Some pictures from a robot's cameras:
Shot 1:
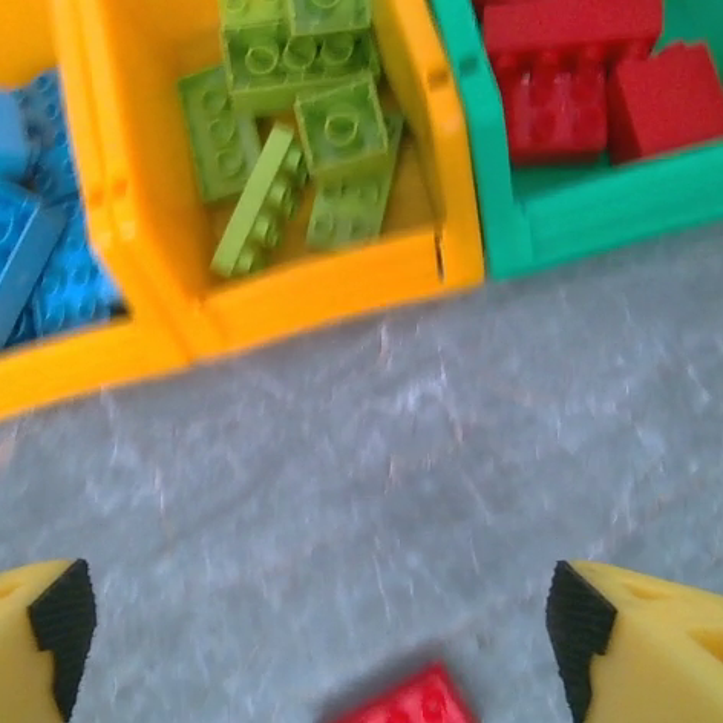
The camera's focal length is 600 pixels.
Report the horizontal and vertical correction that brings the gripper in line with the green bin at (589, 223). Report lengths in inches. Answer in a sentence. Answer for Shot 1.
The planar move that aligns the end effector with the green bin at (589, 223) is 3.7in right and 1.0in up.
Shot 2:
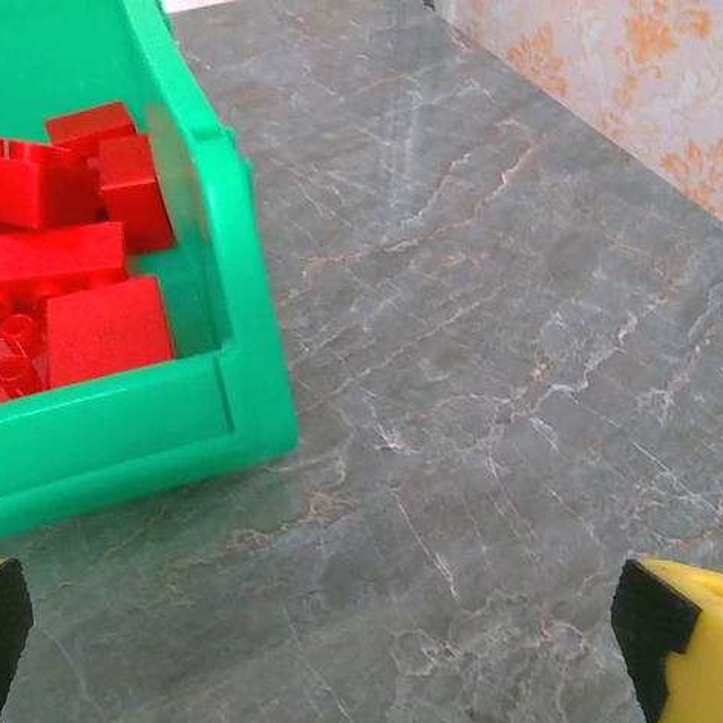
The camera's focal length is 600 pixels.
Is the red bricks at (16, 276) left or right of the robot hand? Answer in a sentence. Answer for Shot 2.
The lateral correction needed for the red bricks at (16, 276) is to the left.
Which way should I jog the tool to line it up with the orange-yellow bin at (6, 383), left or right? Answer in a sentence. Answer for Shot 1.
To grasp the orange-yellow bin at (6, 383), the jaws have to slide left.
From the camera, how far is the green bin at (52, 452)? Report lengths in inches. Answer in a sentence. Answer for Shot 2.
The green bin at (52, 452) is at a depth of 5.0in.
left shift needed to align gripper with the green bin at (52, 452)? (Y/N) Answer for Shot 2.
Y.
